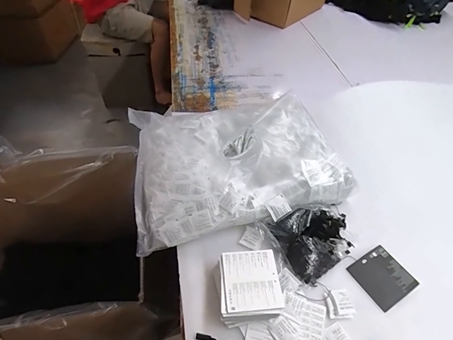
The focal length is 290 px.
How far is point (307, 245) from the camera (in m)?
0.52
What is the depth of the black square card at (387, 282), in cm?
52.5
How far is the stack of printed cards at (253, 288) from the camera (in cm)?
48.4
